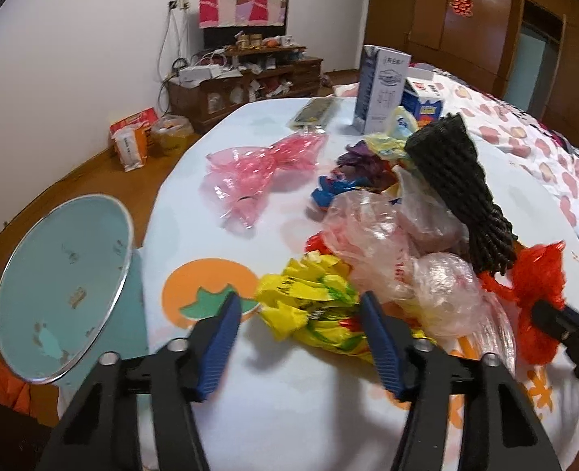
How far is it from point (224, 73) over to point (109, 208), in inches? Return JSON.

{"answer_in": 62.9}

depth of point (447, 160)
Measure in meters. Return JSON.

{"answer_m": 0.132}

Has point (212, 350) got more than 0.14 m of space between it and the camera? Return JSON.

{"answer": false}

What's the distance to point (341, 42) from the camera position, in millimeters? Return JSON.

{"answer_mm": 2830}

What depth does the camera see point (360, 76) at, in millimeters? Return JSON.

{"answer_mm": 291}

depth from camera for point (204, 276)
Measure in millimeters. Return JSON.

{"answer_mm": 154}

